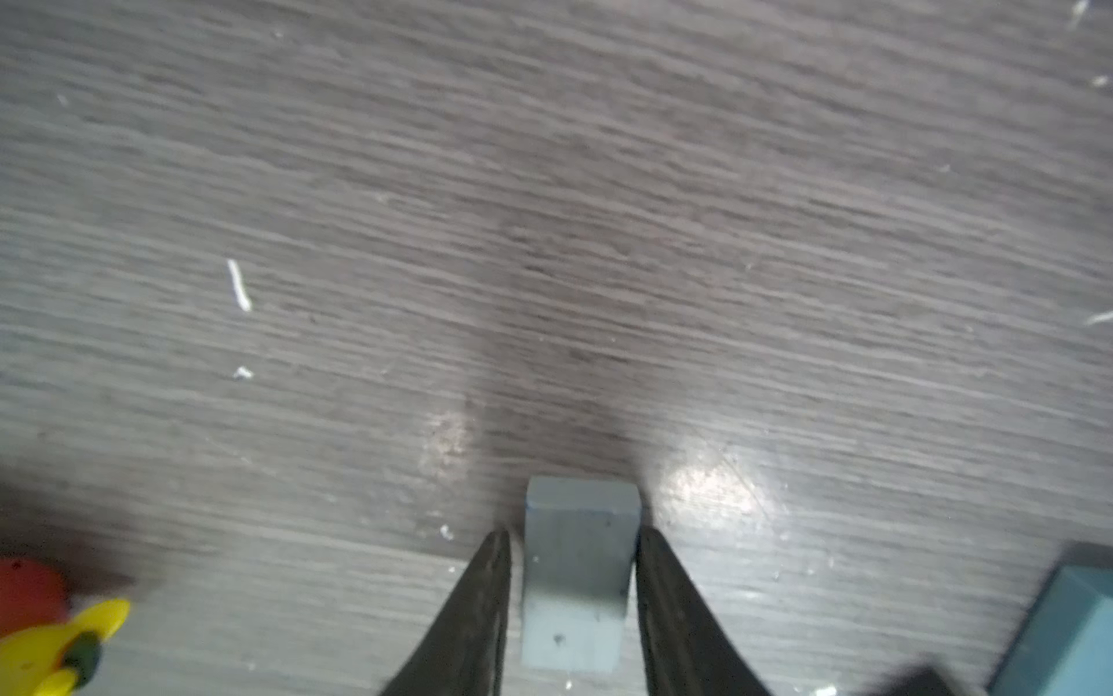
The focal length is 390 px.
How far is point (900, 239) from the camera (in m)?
0.075
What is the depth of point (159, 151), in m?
0.071
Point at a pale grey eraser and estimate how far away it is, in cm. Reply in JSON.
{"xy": [581, 513], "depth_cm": 8.0}
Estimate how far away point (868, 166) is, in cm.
7.2
